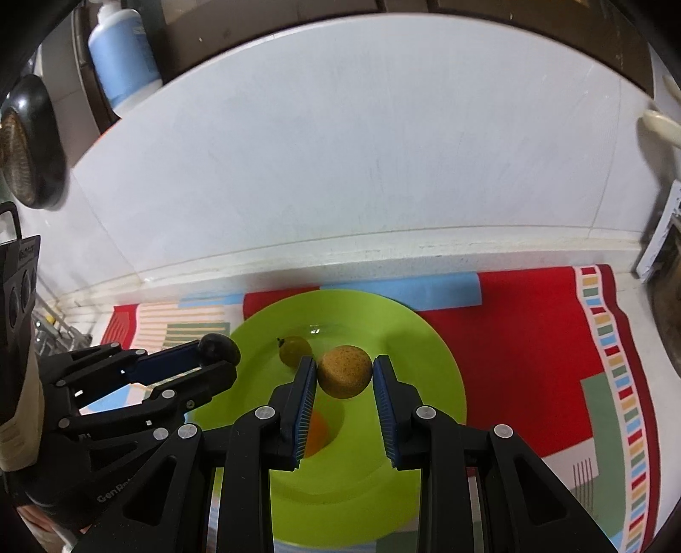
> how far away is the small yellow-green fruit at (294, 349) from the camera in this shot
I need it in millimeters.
Seen from the camera, the small yellow-green fruit at (294, 349) lies at a depth of 202mm.
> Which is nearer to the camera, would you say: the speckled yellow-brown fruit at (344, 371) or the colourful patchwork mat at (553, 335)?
Of the speckled yellow-brown fruit at (344, 371) and the colourful patchwork mat at (553, 335), the shallower in depth is the speckled yellow-brown fruit.
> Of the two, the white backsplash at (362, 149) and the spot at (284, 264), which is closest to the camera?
Of the white backsplash at (362, 149) and the spot at (284, 264), the shallower in depth is the white backsplash at (362, 149).
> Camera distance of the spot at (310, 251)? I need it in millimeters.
Measured from the camera, the spot at (310, 251) is 244mm away.
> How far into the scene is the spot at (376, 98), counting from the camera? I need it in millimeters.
The distance between the lens and the spot at (376, 98) is 140mm.
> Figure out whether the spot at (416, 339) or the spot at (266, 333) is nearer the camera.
Checking the spot at (266, 333) against the spot at (416, 339), the one with less depth is the spot at (416, 339).
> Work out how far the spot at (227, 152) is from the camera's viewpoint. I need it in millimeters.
Seen from the camera, the spot at (227, 152) lies at a depth of 171mm.
